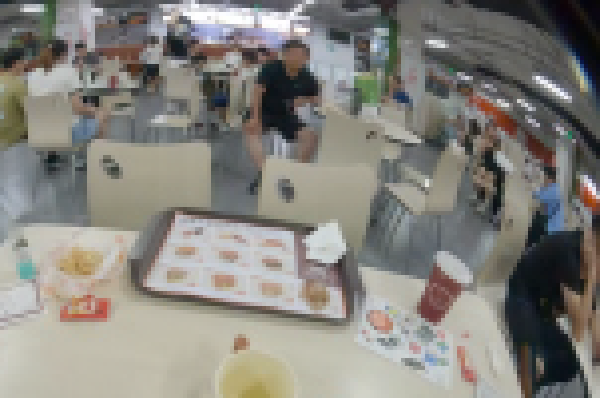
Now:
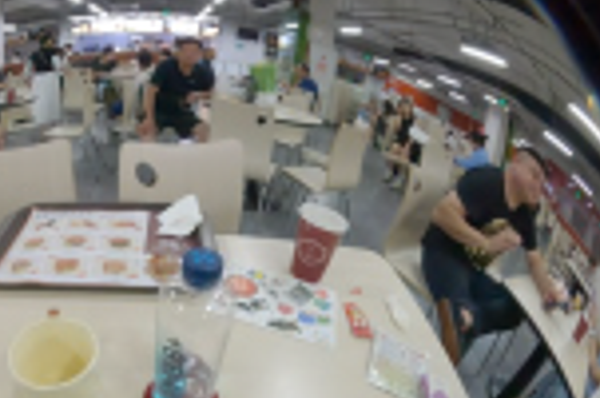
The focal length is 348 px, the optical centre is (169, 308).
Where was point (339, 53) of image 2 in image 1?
[427, 65]
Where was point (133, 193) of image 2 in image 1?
[273, 207]
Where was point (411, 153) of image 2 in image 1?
[494, 179]
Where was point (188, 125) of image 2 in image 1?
[292, 129]
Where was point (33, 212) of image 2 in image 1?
[177, 216]
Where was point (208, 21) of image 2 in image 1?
[299, 20]
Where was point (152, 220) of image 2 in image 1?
[299, 243]
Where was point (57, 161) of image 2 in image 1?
[195, 163]
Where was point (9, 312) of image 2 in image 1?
[170, 324]
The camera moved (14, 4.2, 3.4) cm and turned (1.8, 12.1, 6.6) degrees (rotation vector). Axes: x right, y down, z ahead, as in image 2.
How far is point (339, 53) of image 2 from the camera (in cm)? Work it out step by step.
Match in image 1: (427, 65)
Lens distortion: too large to triangulate
Depth ≈ 500.0 cm
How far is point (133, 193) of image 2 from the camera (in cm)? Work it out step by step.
Match in image 1: (273, 207)
Lens distortion: too large to triangulate
Depth ≈ 84.0 cm
